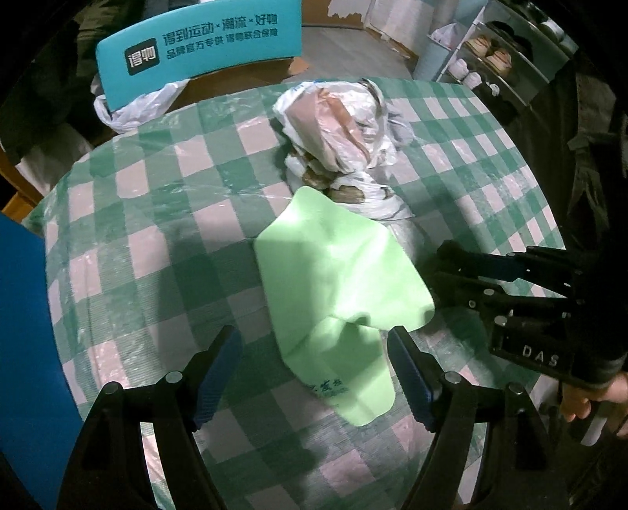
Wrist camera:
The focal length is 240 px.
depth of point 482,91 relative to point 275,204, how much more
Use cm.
40.8 cm, approximately.
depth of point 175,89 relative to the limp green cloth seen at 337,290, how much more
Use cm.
9.5 cm, approximately.
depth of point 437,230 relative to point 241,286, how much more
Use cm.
4.7 cm, approximately.
